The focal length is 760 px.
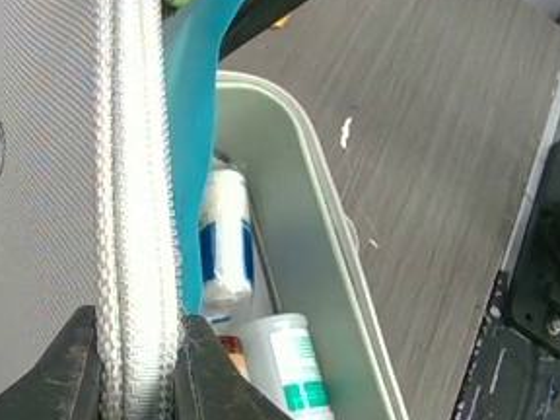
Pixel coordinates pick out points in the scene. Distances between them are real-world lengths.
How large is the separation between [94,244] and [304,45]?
0.512 metres

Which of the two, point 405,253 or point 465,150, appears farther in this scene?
point 465,150

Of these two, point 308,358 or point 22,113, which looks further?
point 308,358

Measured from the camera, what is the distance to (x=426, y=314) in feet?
1.815

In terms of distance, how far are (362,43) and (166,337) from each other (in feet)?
1.840

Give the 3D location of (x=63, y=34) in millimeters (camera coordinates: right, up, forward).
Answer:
(-45, 37, 155)

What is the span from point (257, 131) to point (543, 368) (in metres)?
0.274

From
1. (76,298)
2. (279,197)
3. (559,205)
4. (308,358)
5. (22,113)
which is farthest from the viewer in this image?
(559,205)

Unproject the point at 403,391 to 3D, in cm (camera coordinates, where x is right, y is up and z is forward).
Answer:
(7.9, -11.9, 51.4)

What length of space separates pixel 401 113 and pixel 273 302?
0.711ft

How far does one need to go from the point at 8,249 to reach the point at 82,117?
5.0 cm

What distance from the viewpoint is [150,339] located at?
11.5cm

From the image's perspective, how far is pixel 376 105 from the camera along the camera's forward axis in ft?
2.047

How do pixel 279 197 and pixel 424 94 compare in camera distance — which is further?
pixel 424 94

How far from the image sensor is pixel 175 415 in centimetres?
9.7

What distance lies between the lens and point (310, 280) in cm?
46.2

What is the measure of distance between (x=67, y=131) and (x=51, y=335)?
4.1 cm

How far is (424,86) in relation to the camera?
66.0 centimetres

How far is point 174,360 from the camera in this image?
11.6cm

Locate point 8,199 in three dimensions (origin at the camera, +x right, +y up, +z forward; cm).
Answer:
(-6.4, 0.3, 17.4)

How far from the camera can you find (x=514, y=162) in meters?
0.669

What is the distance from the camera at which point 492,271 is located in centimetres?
60.1

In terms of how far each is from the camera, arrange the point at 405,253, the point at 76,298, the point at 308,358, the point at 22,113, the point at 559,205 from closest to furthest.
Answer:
the point at 76,298, the point at 22,113, the point at 308,358, the point at 405,253, the point at 559,205
